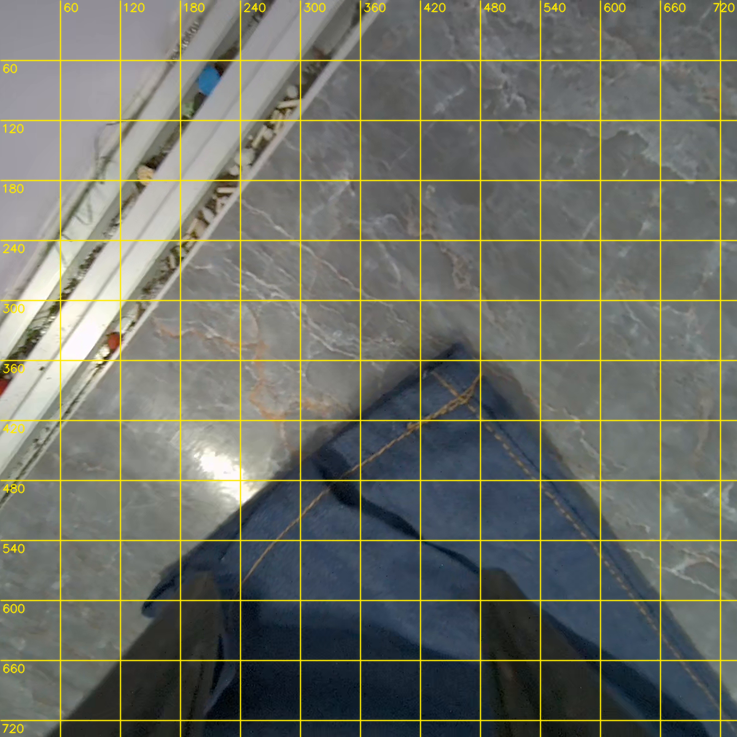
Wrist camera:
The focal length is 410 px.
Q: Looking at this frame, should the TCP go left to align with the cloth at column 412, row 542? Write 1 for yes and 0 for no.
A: 0
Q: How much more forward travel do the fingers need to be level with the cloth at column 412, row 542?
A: approximately 5.2 cm
